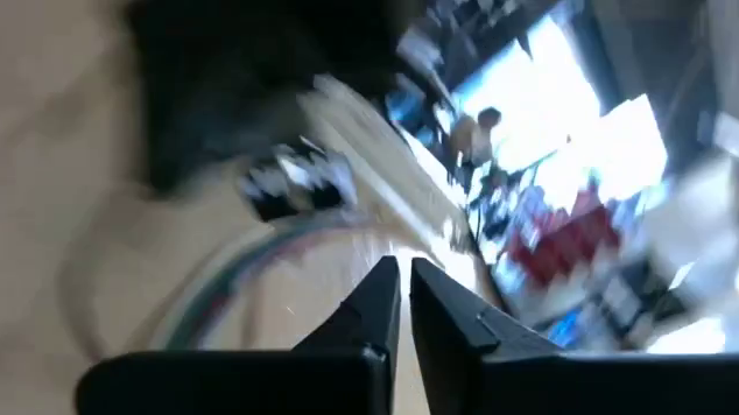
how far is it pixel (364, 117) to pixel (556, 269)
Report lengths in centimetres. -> 327.5
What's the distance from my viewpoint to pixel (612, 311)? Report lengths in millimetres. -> 3089
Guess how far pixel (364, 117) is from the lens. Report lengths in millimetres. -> 522
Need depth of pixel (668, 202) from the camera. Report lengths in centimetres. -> 309.5
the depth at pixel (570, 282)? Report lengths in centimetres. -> 327.5
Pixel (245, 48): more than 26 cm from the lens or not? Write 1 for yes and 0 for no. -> 0
